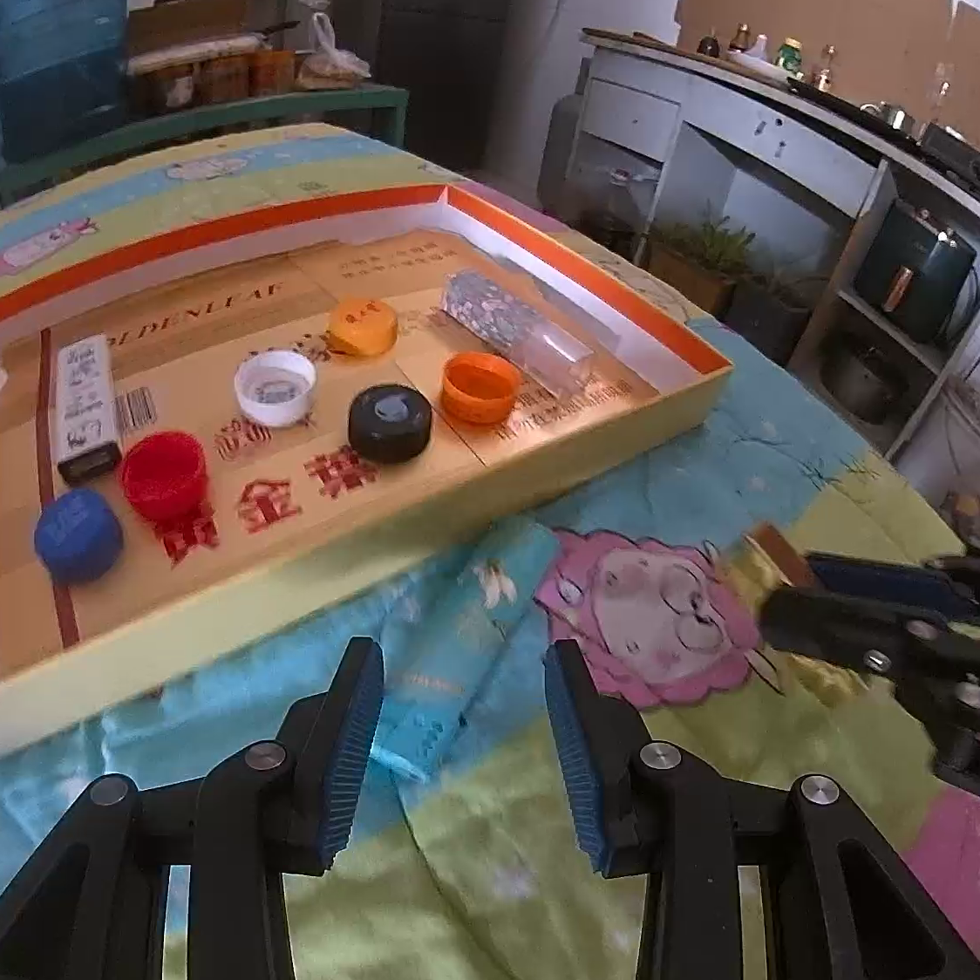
Q: Would the orange cap at column 479, row 382 go between two walls 1.2cm apart? Write 1 for yes and 0 for no.
A: 0
Q: Please determine how far apart the blue cap at column 78, row 540 and the white cap at column 276, row 382 are. Measure in cm.
A: 9.4cm
Q: quick check: the blue cap at column 78, row 540 or the orange cap at column 479, row 382 closer to cam?
A: the blue cap
